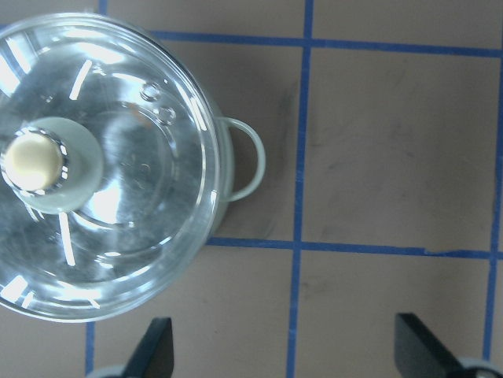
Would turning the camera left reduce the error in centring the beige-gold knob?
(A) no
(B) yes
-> (B) yes
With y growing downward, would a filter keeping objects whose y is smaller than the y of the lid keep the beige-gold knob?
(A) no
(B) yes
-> (B) yes
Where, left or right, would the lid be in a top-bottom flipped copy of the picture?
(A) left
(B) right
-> (A) left
